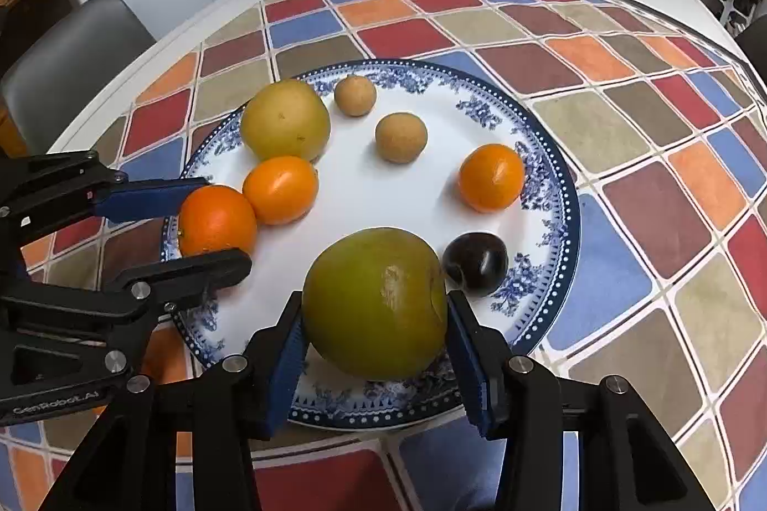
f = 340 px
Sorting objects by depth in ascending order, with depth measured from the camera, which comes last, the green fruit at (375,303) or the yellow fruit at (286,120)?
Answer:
The yellow fruit.
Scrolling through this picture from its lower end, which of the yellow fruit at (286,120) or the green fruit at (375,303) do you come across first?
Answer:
The green fruit.
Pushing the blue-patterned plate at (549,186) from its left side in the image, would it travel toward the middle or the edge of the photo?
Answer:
The edge.
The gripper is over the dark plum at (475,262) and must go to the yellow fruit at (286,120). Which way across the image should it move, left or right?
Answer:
Left.
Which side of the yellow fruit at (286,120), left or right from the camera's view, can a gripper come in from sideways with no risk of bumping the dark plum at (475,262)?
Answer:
Left.
